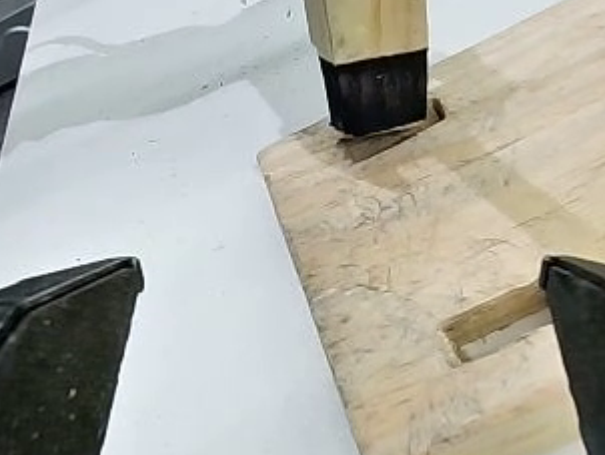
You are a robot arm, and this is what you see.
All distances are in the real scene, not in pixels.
I'm wondering how far pixel (x=325, y=339) is from pixel (x=567, y=213). No need to be exact. Don't use digits. -> Eight centimetres.
I'm wondering how far pixel (x=67, y=15) is from pixel (x=581, y=361). No need to be exact. Don't use digits. -> Forty-five centimetres.
I'm wondering how far pixel (x=31, y=149) is from pixel (x=115, y=163). No need to be exact. Don't use digits. -> Seven centimetres.
How much farther away does pixel (x=291, y=157) sit than pixel (x=567, y=213)? No need to be exact. Don't use digits. -> Six centimetres.
Is pixel (x=115, y=163) less than 10 centimetres out from the lens? Reply YES or NO. -> NO.
Pixel (x=325, y=339) is it farther from camera than pixel (x=67, y=15)? Reply YES or NO. -> NO.
